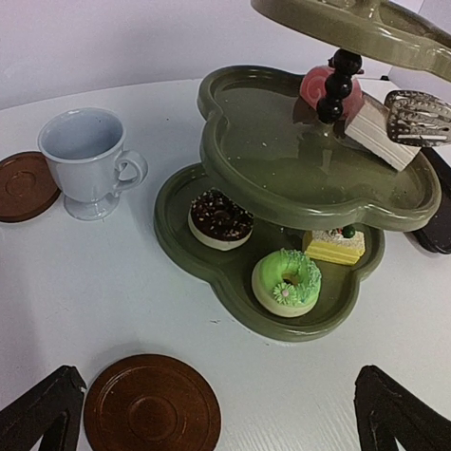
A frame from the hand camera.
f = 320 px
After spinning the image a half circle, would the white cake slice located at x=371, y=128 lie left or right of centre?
left
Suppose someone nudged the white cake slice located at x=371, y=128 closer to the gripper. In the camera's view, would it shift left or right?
left
